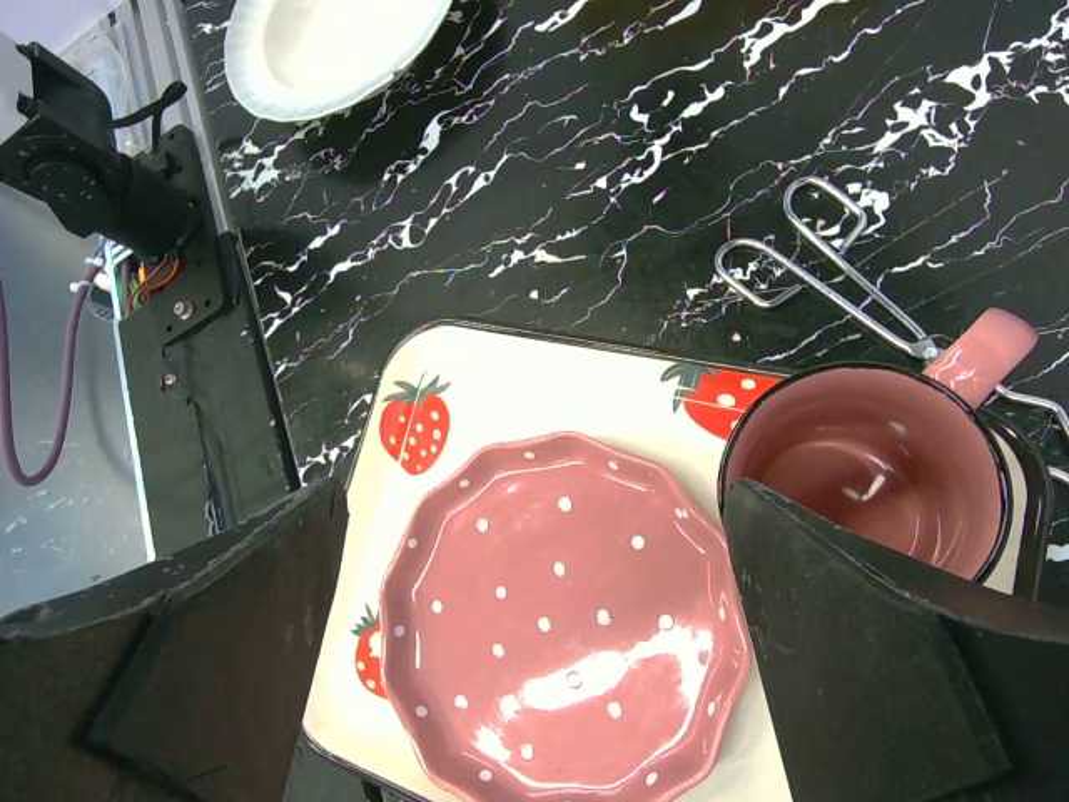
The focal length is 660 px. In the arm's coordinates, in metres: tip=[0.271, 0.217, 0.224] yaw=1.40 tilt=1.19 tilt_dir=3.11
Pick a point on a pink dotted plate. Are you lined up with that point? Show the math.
Pink dotted plate: pixel (565, 647)
Going straight down, the gripper lands at: (667, 553)
Offset right in the image ≈ -0.055 m
Offset up in the image ≈ -0.046 m
Image right, in the arm's axes = (cos(yaw), sin(yaw)) = (cos(1.40), sin(1.40)) = (0.170, 0.985)
Image up, in the arm's axes = (-sin(yaw), cos(yaw)) = (-0.985, 0.170)
Move = offset right · image right + offset up · image up = -0.055 · (0.170, 0.985) + (-0.046) · (-0.985, 0.170) = (0.036, -0.062) m
Goal = tip + move = (0.271, 0.217) + (0.036, -0.062) = (0.307, 0.155) m
Length of the move = √(0.036² + (-0.062)²) = 0.072 m
Lined up (within 0.02 m)? 0.072 ≥ 0.02, so no
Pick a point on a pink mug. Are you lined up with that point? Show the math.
Pink mug: pixel (886, 450)
Going straight down, the gripper lands at: (667, 553)
Offset right in the image ≈ 0.105 m
Offset up in the image ≈ 0.040 m
Image right, in the arm's axes = (cos(yaw), sin(yaw)) = (cos(1.40), sin(1.40)) = (0.170, 0.985)
Image up, in the arm's axes = (-sin(yaw), cos(yaw)) = (-0.985, 0.170)
Move = offset right · image right + offset up · image up = 0.105 · (0.170, 0.985) + 0.040 · (-0.985, 0.170) = (-0.022, 0.110) m
Goal = tip + move = (0.271, 0.217) + (-0.022, 0.110) = (0.249, 0.327) m
Length of the move = √((-0.022)² + 0.110²) = 0.112 m
Lined up (within 0.02 m)? 0.112 ≥ 0.02, so no
